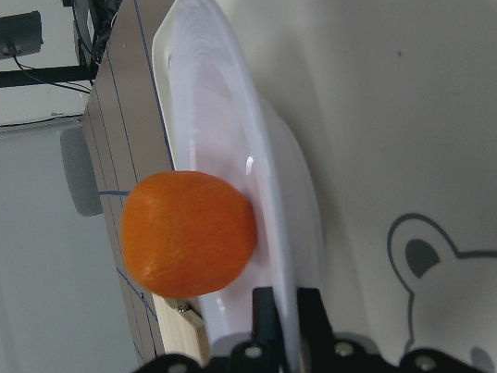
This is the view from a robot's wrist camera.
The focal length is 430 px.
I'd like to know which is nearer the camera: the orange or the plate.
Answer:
I'd say the orange.
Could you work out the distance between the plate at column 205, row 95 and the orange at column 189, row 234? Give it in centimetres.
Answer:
9 cm or so.
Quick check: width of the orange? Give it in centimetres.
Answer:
Just about 6 cm.
